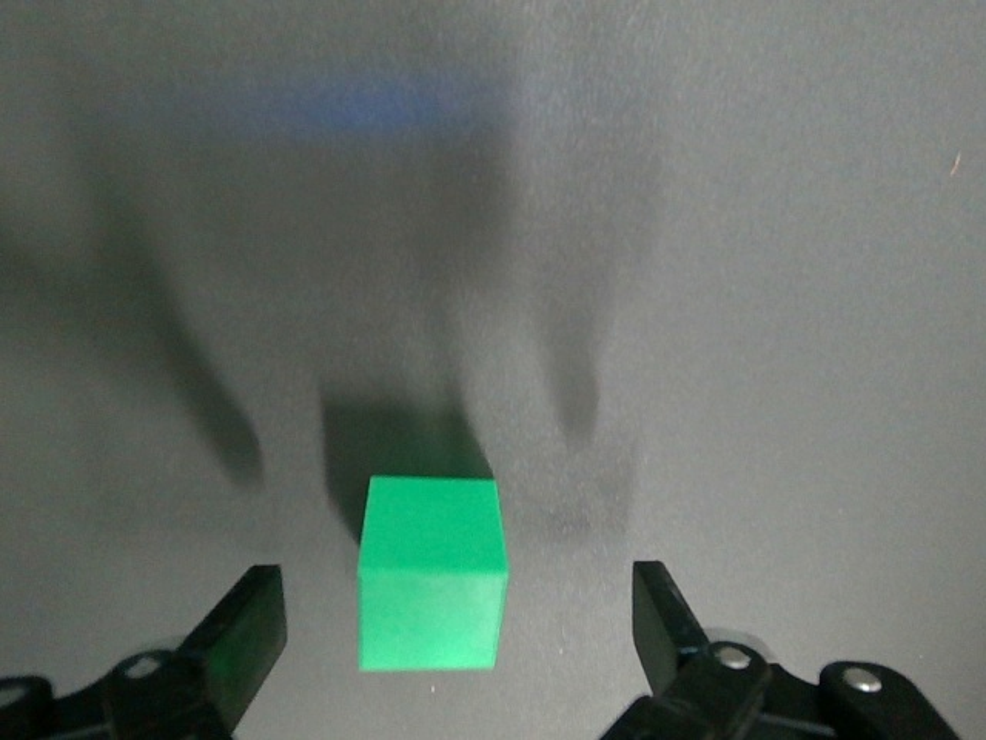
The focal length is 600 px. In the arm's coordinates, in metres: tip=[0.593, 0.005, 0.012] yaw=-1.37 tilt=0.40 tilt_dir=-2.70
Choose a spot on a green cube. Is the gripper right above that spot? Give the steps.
Green cube: pixel (433, 548)
Going straight down, the gripper lands at: (460, 602)
Error right in the image ≈ -0.005 m
Error up in the image ≈ 0.031 m
Image right, in the arm's axes = (cos(yaw), sin(yaw)) = (cos(-1.37), sin(-1.37)) = (0.199, -0.980)
Image up, in the arm's axes = (-sin(yaw), cos(yaw)) = (0.980, 0.199)
Move = error right * image right + error up * image up = -0.005 * (0.199, -0.980) + 0.031 * (0.980, 0.199) = (0.029, 0.011) m
Target = tip + move = (0.593, 0.005) + (0.029, 0.011) = (0.622, 0.016) m
Distance to move = sqrt(0.029^2 + 0.011^2) = 0.031 m
Lined up (within 0.02 m)? 0.031 >= 0.02, so no
